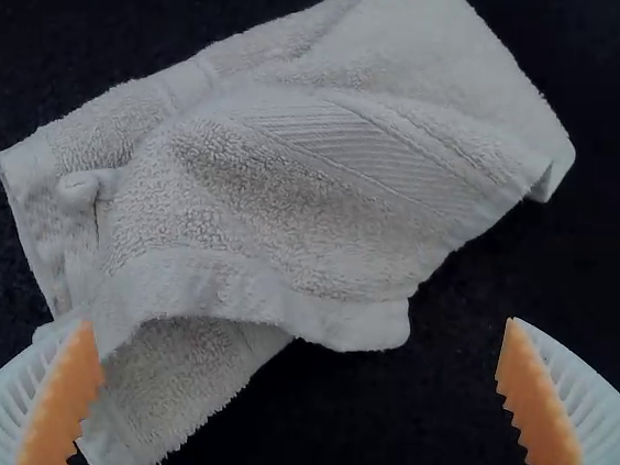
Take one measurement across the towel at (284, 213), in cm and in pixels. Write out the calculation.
True size ≈ 12.6 cm
Edges: (200, 53), (355, 350)
Apparent size = √((355 − 200)² + (350 − 53)²) = 335 px
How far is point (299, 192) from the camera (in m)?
0.181
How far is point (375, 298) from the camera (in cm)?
21.2
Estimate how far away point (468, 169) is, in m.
0.179
